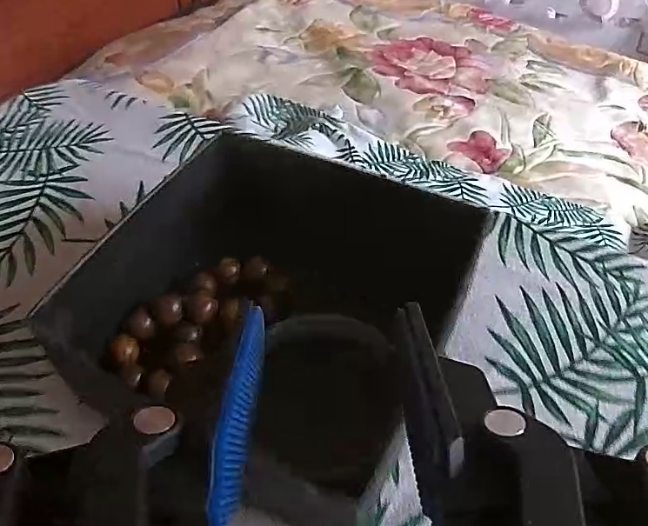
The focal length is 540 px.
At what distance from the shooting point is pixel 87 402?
0.20m

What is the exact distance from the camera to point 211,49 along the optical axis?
0.95 m

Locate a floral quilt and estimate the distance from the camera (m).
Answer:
(419, 71), 0.994 m

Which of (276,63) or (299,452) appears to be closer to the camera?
(299,452)

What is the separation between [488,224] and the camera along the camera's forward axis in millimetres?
197

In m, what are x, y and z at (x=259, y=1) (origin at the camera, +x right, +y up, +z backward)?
(-0.152, 0.599, -1.126)

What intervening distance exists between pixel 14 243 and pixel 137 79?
66.1 centimetres

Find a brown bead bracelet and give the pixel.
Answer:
(193, 323)

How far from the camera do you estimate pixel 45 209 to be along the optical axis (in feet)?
0.94

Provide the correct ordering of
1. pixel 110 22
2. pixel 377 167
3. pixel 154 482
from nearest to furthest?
pixel 154 482, pixel 377 167, pixel 110 22

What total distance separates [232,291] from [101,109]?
0.22m

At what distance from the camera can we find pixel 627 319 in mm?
234

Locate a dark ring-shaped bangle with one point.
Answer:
(332, 384)

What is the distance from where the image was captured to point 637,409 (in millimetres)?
200

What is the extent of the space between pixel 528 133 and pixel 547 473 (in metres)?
0.88

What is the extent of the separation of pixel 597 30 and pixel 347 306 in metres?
1.94

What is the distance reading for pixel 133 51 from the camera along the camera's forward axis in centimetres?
91.9

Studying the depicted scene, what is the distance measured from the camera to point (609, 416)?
200 millimetres

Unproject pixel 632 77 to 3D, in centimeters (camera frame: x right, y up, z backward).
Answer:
(70.9, 40.0, -102.2)

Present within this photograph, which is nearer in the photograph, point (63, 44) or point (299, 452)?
point (299, 452)
